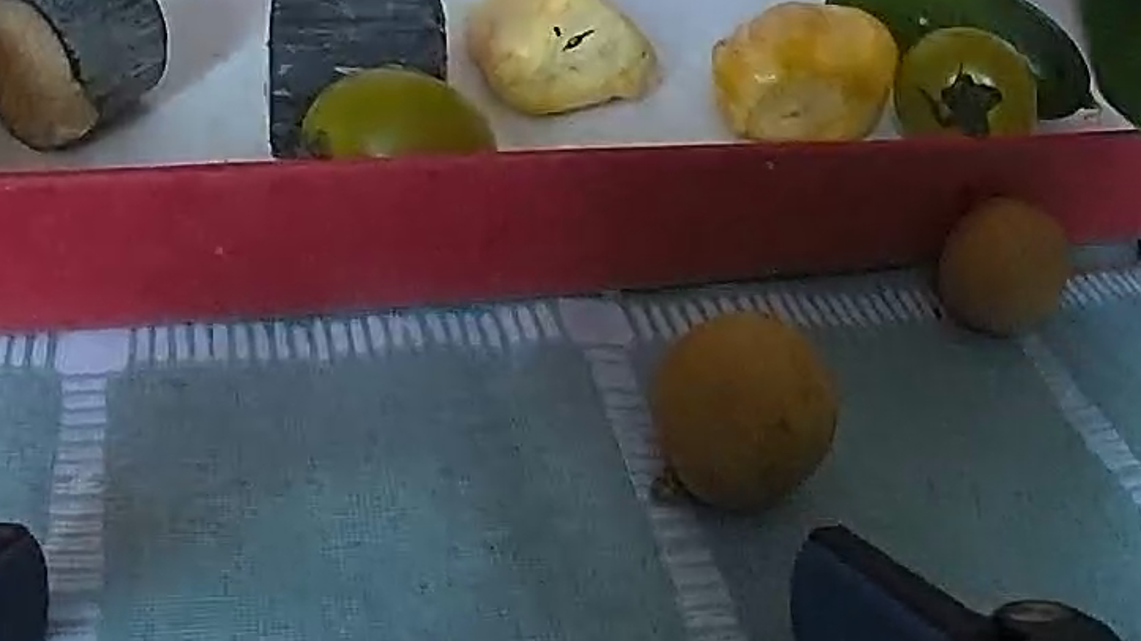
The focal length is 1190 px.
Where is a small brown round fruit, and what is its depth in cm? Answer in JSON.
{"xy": [745, 400], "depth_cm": 16.8}
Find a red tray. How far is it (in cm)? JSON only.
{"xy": [52, 242], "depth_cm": 18.6}
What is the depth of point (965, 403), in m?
0.201
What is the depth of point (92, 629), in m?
0.152
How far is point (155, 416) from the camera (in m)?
0.186
